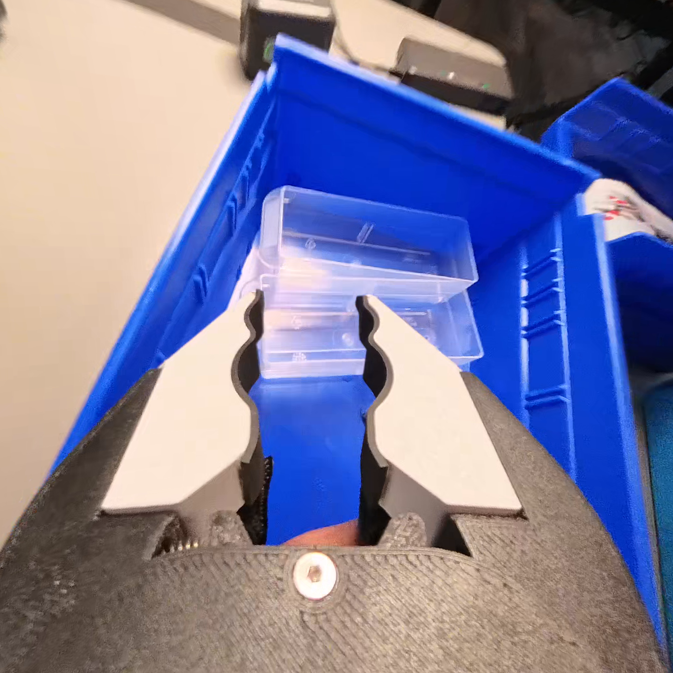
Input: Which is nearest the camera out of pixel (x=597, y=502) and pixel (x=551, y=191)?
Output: Pixel (x=597, y=502).
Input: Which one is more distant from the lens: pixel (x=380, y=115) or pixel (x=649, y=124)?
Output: Pixel (x=649, y=124).
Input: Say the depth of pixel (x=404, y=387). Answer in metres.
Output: 0.091 metres.
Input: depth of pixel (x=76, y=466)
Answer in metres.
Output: 0.066 metres.
